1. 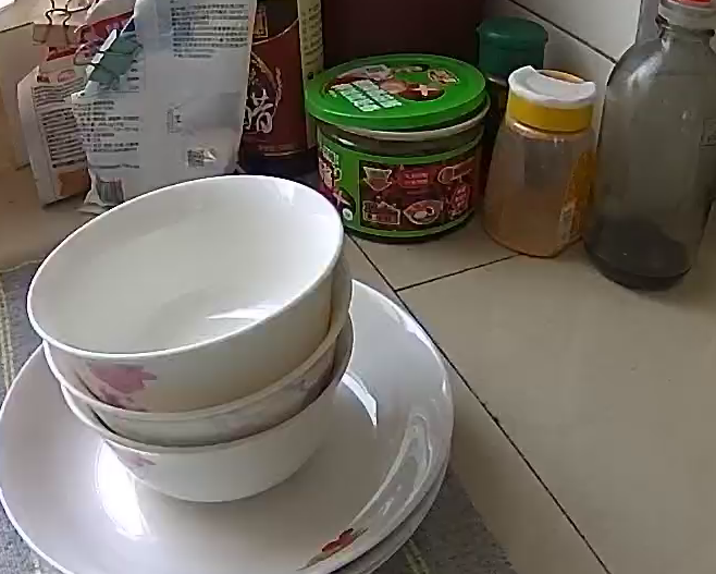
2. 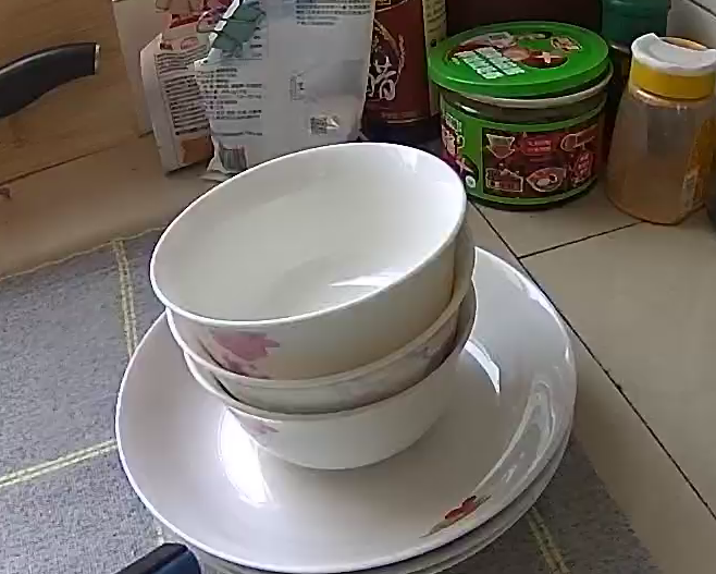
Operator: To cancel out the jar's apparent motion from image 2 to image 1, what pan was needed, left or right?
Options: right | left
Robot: left
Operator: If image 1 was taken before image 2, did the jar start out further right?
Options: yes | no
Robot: no
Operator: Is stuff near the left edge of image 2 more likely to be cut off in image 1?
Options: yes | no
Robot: yes
